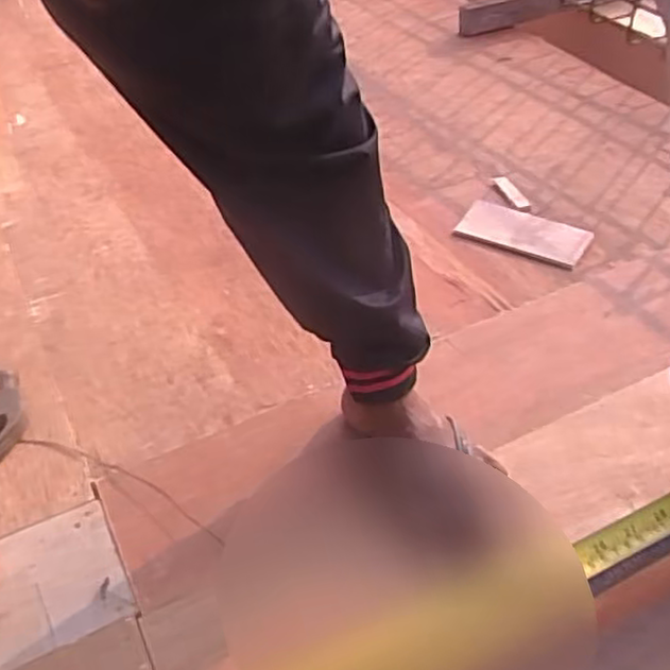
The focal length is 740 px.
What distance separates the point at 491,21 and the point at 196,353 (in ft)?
3.698

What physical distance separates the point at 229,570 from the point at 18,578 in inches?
8.08

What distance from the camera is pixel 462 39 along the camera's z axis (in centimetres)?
163.0

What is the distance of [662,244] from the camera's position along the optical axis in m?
1.085

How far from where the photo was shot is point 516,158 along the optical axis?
125.7 centimetres

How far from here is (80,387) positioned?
0.902m

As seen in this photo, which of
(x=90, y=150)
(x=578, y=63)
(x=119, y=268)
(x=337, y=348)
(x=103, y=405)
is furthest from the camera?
(x=578, y=63)

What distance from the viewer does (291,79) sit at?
0.524 metres

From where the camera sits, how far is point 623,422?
85.2 centimetres

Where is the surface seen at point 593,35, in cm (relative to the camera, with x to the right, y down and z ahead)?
(52.4, -60.8, 151.2)

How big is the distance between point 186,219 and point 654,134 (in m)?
0.812

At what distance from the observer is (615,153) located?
1237 mm

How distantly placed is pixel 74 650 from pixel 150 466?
205 millimetres

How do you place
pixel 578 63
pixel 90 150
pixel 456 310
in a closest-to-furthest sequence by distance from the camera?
pixel 456 310, pixel 90 150, pixel 578 63

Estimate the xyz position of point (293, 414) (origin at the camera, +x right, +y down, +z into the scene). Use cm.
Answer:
(-4.8, 9.2, 84.6)

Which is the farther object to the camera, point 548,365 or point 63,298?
point 63,298

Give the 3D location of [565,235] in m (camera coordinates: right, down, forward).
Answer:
(0.337, -0.146, 1.085)

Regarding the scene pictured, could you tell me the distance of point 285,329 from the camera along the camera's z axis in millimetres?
966

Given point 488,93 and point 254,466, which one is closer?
point 254,466

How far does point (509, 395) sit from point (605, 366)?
11.7 centimetres

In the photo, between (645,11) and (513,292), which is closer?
(513,292)

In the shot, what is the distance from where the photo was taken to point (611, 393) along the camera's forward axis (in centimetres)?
84.1

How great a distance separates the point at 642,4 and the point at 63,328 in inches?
47.64
